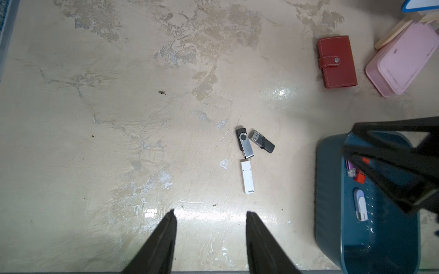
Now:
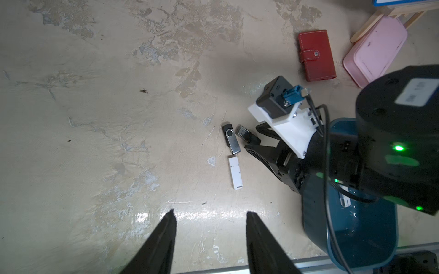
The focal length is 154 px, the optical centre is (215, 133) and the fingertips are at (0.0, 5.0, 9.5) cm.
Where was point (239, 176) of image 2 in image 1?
[251, 180]
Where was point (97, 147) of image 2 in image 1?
[117, 144]
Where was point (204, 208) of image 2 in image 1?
[214, 210]
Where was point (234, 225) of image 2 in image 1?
[243, 229]
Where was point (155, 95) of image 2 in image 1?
[173, 97]
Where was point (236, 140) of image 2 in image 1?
[249, 144]
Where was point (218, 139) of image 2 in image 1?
[231, 142]
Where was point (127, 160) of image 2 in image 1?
[144, 158]
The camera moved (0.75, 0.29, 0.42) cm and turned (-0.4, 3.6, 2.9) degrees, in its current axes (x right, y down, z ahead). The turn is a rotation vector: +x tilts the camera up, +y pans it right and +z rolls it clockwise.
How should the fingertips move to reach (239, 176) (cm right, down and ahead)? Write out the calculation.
Match in image 1: (251, 180)
Lens distortion: small
Without the rotation = (251, 180) rotated by (0.4, -3.6, -2.9) degrees = (243, 177)
Parallax in x = 243 - 239 = 4 px, too small to triangulate
Depth ~ 28.6 cm
Right of the camera ~ 4.6 cm
Down from the camera ~ 7.4 cm
Offset = (right, down, depth) - fingertips = (4.6, 7.4, 28.6) - (0.0, 5.0, 9.5) = (4.6, 2.4, 19.1) cm
Would closing now pinch that exact spot? no
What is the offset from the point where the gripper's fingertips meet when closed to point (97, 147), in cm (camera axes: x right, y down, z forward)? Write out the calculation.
Match in image 1: (117, 144)
Lens distortion: small
Without the rotation = (117, 144) rotated by (0.4, -3.6, -2.9) degrees = (104, 149)
Parallax in x = 104 - 97 = 7 px, too small to triangulate
Depth ~ 24.4 cm
Right of the camera = (x - centre x) * depth / focal length = (97 - 215) * 24.4 / 154 = -18.7 cm
Down from the camera = (y - centre y) * depth / focal length = (147 - 133) * 24.4 / 154 = 2.2 cm
Offset = (right, down, depth) - fingertips = (-18.7, 2.2, 24.4) - (0.0, 5.0, 9.5) = (-18.7, -2.8, 14.9) cm
Would closing now pinch that exact spot? no
